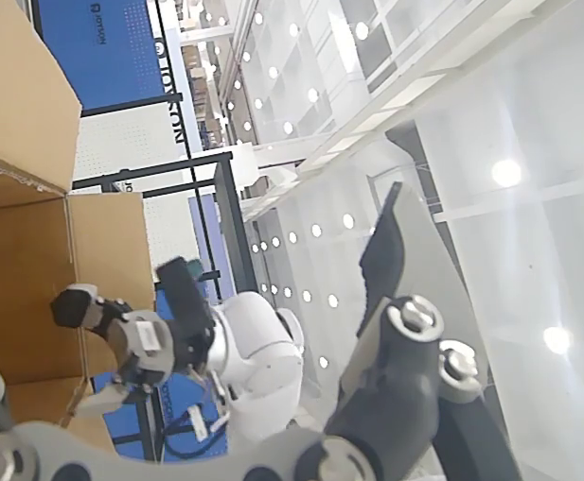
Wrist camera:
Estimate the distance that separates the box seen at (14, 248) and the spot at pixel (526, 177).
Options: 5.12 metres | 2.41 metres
5.12 metres
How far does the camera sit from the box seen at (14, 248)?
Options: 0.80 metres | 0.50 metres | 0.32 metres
0.50 metres
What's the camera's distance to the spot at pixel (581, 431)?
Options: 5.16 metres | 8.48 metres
5.16 metres
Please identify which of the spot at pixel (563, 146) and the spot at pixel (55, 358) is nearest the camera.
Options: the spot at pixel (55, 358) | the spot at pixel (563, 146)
the spot at pixel (55, 358)
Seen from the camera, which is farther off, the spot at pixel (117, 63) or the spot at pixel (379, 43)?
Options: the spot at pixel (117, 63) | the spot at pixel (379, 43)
the spot at pixel (379, 43)
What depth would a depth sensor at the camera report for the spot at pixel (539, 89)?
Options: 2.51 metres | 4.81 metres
4.81 metres
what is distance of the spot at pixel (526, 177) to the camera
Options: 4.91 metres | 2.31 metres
4.91 metres
